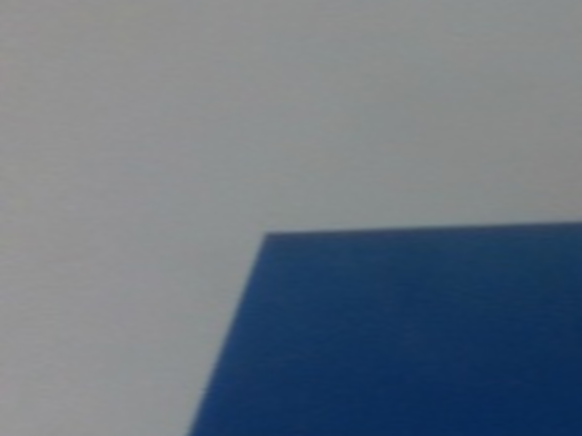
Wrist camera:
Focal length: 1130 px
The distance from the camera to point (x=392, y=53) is 29 centimeters.
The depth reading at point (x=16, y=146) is 30 centimeters.
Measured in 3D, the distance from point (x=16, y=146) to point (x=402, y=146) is 10 centimeters.
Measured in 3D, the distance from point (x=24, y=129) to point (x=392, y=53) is 9 centimeters.
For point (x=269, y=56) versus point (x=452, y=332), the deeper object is point (x=269, y=56).
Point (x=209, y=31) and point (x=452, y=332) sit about 20 centimeters from each other.
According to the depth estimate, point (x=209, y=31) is 29 centimeters from the camera.
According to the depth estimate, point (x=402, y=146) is 29 centimeters from the camera.
